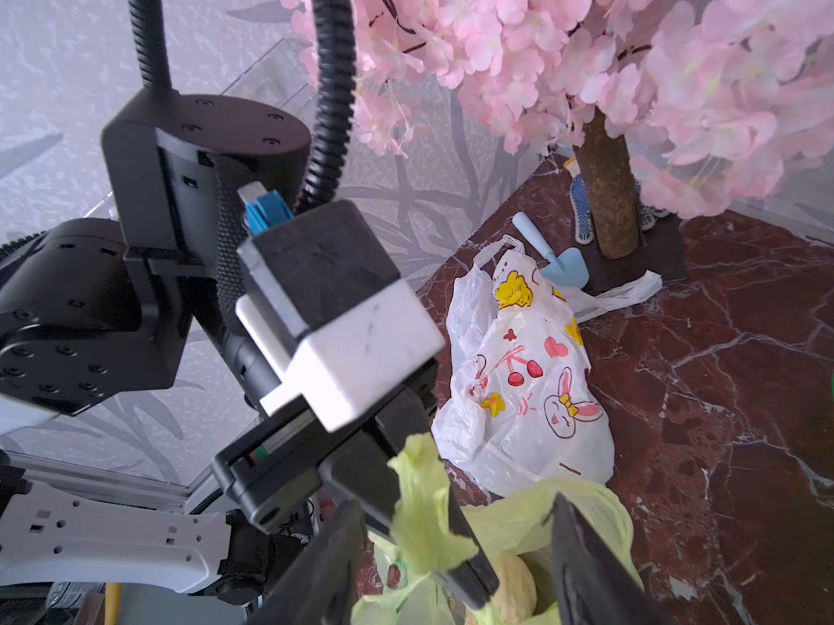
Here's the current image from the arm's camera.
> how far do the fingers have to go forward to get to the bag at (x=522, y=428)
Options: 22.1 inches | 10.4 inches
10.4 inches
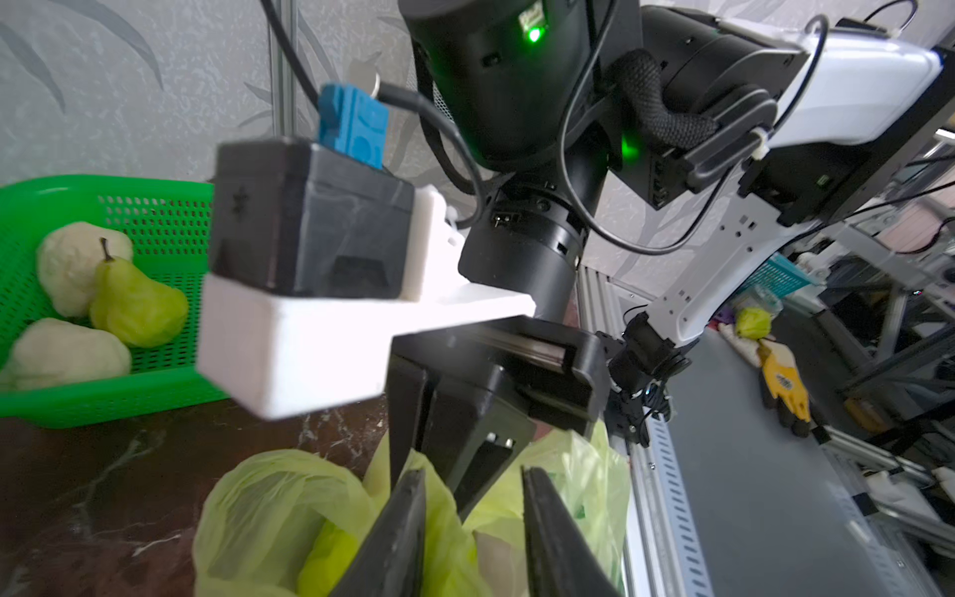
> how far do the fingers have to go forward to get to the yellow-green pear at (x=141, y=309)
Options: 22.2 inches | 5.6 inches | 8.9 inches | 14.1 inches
8.9 inches
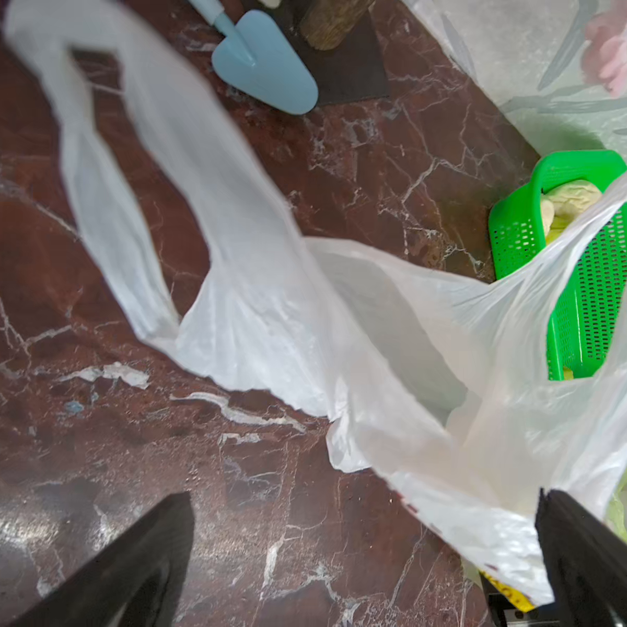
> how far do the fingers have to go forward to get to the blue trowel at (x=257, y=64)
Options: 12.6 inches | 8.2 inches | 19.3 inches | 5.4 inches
12.6 inches
